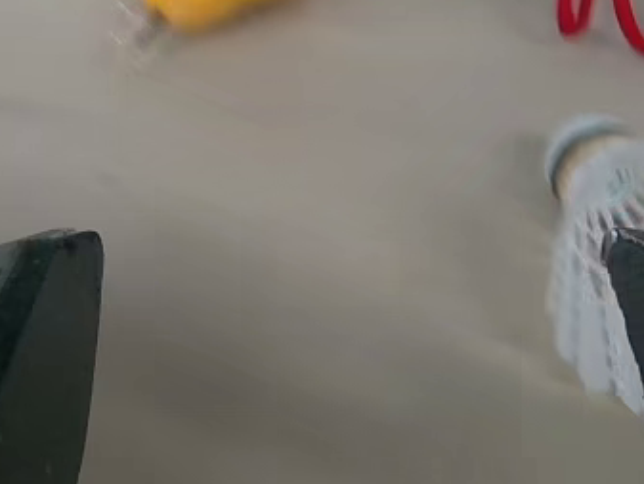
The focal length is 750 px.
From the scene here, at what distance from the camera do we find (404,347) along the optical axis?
17.4 cm

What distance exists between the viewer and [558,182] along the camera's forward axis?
20.8cm

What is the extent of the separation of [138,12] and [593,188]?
0.689ft

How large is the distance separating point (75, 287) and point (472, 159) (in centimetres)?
15.8

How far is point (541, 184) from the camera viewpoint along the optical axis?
214 millimetres

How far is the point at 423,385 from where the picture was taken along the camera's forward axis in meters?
0.166

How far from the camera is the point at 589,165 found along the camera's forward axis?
0.197 meters

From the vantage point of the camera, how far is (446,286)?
187 mm

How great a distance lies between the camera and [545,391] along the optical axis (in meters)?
0.163

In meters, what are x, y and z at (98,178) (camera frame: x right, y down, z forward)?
(-0.069, -0.020, 0.227)

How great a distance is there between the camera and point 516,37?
0.278m

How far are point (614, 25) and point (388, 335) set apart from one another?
17.4 cm

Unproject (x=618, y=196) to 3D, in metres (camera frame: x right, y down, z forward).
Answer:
(0.074, -0.012, 0.190)

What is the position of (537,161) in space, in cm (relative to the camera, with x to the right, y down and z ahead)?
(6.3, -2.4, 22.1)

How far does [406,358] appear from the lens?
0.562 feet

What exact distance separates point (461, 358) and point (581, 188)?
59 millimetres
